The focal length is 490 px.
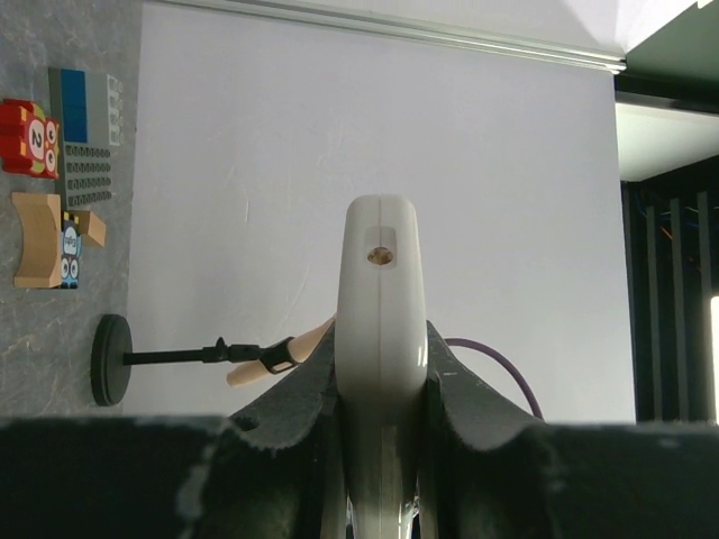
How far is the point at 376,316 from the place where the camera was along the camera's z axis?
0.093 meters

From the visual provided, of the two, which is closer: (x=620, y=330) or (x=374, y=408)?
(x=374, y=408)

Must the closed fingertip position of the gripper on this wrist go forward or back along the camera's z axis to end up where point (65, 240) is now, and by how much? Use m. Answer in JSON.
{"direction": "forward", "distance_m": 0.298}

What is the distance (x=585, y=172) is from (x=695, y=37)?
0.756 metres

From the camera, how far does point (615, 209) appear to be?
3.211 ft

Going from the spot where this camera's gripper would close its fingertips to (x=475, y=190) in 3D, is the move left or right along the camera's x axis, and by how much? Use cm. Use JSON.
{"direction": "right", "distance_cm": 21.8}

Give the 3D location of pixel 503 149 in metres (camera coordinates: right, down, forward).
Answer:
(0.287, -0.238, 0.943)

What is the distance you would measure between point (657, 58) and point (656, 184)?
3.353ft

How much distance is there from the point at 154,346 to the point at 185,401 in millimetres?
101

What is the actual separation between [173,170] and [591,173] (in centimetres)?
80.6

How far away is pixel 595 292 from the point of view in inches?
37.45

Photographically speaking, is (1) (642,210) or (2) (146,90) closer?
(2) (146,90)

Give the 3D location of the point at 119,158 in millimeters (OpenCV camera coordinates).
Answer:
(-324, -150, 674)

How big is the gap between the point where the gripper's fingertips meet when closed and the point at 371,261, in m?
0.051

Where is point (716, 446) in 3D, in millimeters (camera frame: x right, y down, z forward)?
(25, 12, 32)

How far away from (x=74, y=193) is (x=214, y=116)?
39.8 centimetres

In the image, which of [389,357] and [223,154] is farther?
[223,154]

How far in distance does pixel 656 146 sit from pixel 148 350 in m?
1.975

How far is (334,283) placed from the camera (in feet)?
2.801

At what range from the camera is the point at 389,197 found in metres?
0.115

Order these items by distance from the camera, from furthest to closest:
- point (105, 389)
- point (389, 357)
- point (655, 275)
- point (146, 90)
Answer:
point (655, 275)
point (146, 90)
point (105, 389)
point (389, 357)

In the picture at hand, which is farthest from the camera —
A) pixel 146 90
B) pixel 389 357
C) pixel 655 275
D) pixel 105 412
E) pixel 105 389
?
pixel 655 275

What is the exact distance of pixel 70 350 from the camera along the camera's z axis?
0.516 m

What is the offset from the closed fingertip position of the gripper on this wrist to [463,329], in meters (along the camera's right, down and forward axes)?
(0.187, 0.092, 0.741)

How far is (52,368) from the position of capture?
471 mm

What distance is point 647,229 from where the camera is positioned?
231.4cm

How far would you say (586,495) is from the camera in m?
0.030
